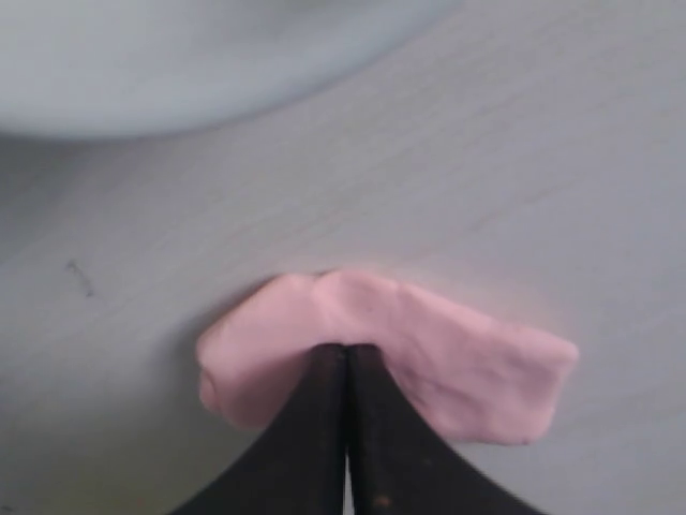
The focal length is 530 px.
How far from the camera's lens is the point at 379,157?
0.111 meters

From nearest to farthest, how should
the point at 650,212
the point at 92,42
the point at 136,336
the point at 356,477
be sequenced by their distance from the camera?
the point at 92,42, the point at 356,477, the point at 650,212, the point at 136,336

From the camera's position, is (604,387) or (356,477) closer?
(356,477)

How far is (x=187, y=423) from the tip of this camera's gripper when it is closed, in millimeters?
48

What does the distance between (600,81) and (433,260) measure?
4.8 centimetres

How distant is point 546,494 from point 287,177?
0.343 feet

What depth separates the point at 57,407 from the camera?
14.1 centimetres

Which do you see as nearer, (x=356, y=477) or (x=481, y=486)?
(x=481, y=486)

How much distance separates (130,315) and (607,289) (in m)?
0.111

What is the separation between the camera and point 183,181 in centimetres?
11.6

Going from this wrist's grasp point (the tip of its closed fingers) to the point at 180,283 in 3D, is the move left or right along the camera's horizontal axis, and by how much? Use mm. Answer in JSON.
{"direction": "left", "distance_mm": 39}

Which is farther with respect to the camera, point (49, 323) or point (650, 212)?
point (49, 323)

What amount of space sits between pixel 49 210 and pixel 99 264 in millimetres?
16

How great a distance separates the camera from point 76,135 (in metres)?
0.057

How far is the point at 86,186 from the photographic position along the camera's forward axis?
11.9cm

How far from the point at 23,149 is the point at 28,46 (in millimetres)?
62

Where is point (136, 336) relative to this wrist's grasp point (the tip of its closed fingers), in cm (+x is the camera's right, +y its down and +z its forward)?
(-5.2, -0.9, 1.1)

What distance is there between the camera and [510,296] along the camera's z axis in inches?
4.69

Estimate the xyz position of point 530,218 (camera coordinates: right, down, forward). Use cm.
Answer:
(4.0, -0.4, 11.3)

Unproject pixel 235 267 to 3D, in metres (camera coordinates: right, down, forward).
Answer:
(-0.025, 0.007, 0.122)

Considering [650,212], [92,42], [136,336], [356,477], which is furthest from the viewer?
[136,336]

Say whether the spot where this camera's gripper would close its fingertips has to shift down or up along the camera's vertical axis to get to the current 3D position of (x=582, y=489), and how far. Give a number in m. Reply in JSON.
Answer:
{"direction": "down", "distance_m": 0.031}

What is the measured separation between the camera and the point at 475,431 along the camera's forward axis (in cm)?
11.9

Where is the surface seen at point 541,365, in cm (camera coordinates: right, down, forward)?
(4.2, 2.7, 11.1)

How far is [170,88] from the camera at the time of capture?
0.057 metres

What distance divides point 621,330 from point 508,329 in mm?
29

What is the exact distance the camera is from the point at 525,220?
0.113 meters
